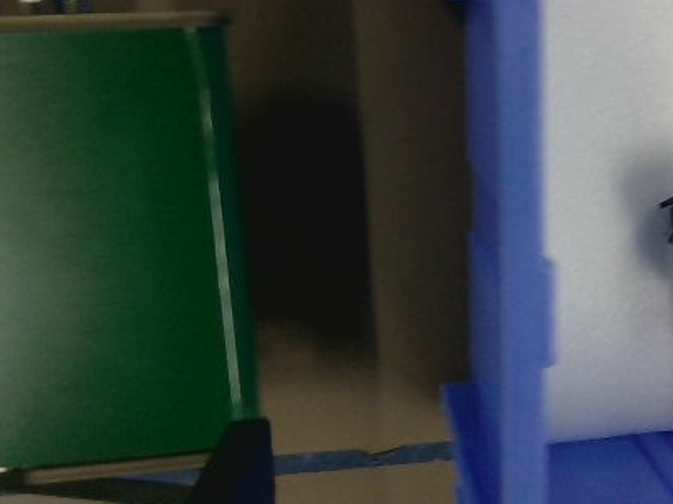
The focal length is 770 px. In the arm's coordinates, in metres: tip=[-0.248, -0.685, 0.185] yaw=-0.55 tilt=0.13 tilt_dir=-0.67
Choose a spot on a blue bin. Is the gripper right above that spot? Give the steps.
Blue bin: at (660, 491)
Where the gripper would land: (417, 234)
Gap right in the picture: about 0.092 m
Gap up in the picture: about -0.100 m
Picture right, in the arm's axes = (cos(yaw), sin(yaw)) = (cos(-0.55), sin(-0.55)) = (0.853, -0.523)
Picture up, in the arm's axes = (-sin(yaw), cos(yaw)) = (0.523, 0.853)
Move = gap right * picture right + gap up * picture up = 0.092 * (0.853, -0.523) + (-0.100) * (0.523, 0.853) = (0.026, -0.133) m
Target = tip + move = (-0.248, -0.685) + (0.026, -0.133) = (-0.222, -0.818) m
Distance to move = sqrt(0.026^2 + (-0.133)^2) = 0.136 m
Lined up (within 0.02 m)? 0.136 >= 0.02, so no
